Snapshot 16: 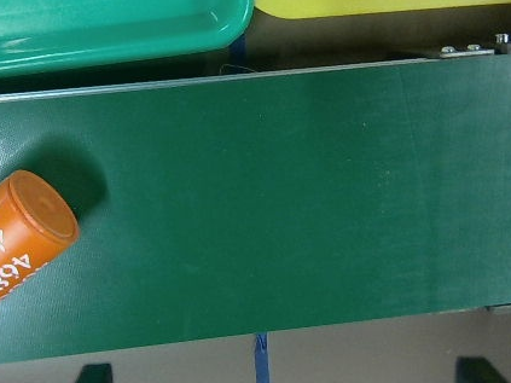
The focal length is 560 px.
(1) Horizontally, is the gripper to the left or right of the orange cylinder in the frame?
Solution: right
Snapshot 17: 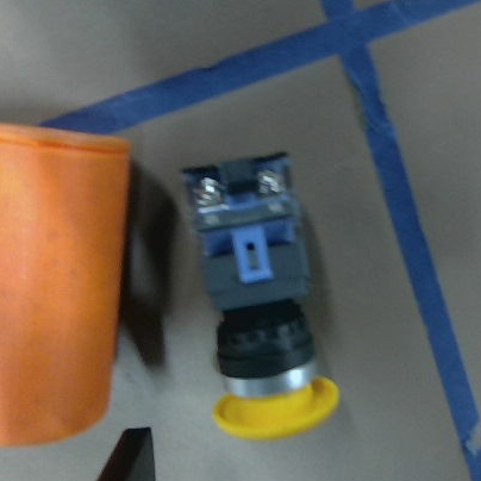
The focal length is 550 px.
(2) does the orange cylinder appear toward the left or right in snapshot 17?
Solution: left
